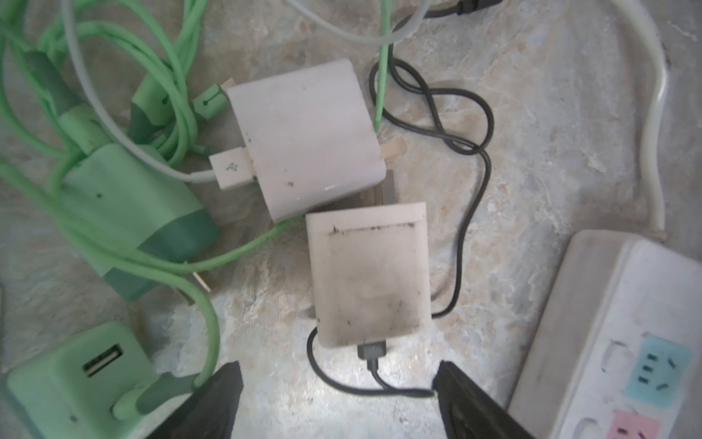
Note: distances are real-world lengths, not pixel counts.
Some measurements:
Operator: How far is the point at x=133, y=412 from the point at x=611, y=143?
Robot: ~0.273m
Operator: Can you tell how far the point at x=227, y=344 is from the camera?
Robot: ~0.126m
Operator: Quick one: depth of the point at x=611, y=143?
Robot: ~0.146m
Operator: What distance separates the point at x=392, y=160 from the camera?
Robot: ~0.129m
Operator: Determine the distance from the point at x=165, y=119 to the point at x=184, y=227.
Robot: ~0.049m
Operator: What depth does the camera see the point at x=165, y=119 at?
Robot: ~0.107m
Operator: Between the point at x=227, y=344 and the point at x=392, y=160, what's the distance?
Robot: ~0.123m
